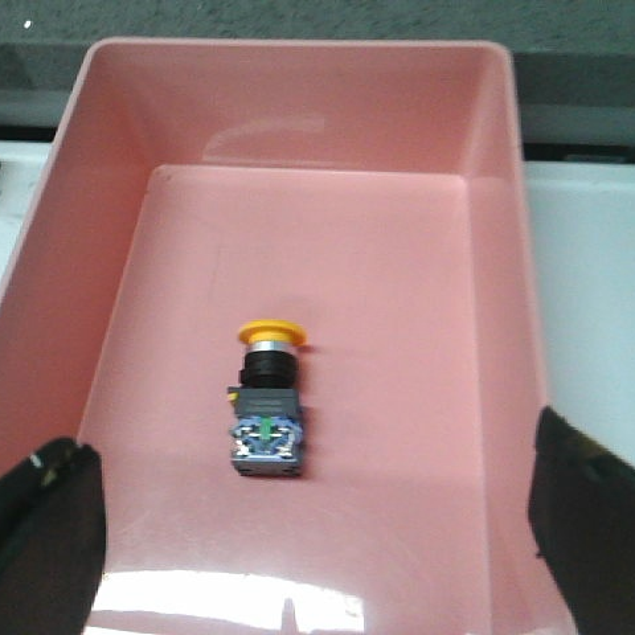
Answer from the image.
> To look directly at the pink bin at pixel (114, 270), should a person facing the camera head-on turn left or right?
A) left
B) right
B
> Suppose the picture is rotated 270 degrees counterclockwise. Is the pink bin at pixel (114, 270) then in the bottom or top half?
A) top
B) bottom
A
